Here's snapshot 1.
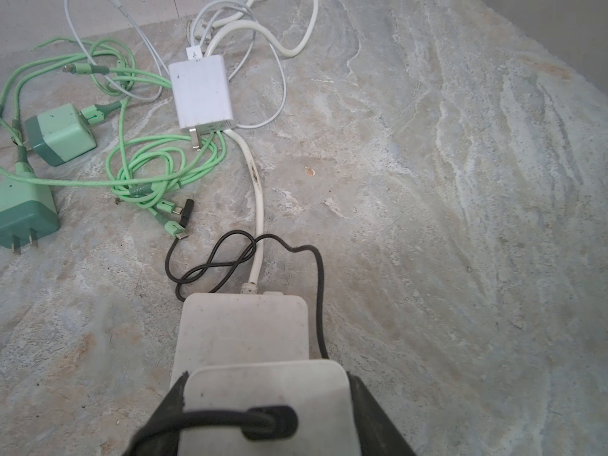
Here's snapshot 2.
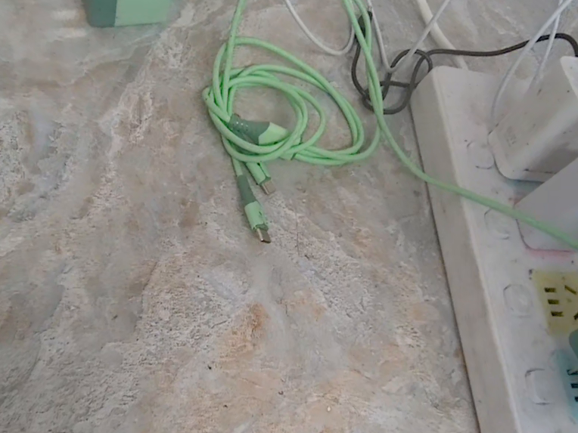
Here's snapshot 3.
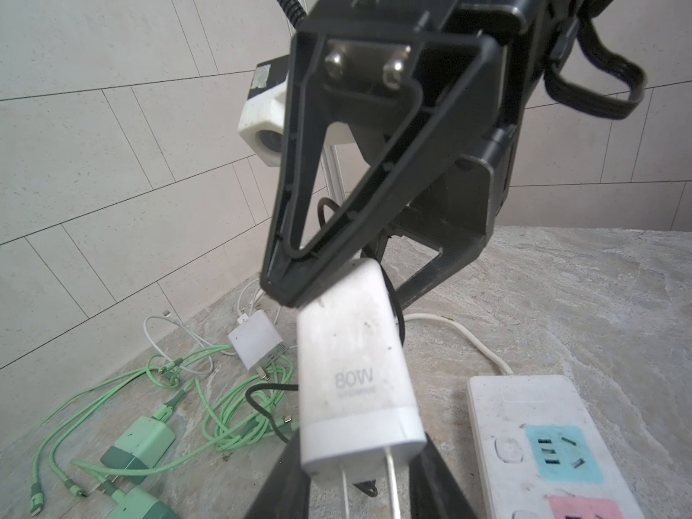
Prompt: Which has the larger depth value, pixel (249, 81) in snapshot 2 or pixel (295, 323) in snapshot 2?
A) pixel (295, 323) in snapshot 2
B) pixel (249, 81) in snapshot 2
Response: B

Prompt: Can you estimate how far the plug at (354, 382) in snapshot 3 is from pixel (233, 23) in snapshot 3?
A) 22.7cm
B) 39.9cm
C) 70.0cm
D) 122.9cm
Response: C

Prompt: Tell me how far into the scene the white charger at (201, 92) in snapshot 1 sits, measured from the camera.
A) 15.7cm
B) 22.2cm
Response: B

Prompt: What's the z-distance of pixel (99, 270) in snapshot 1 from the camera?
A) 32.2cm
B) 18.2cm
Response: B

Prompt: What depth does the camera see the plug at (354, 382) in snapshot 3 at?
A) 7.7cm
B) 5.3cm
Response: A

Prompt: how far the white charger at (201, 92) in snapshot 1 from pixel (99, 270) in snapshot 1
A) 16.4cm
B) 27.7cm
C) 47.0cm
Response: A

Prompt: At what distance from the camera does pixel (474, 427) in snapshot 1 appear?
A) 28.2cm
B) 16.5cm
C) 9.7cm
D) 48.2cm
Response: B

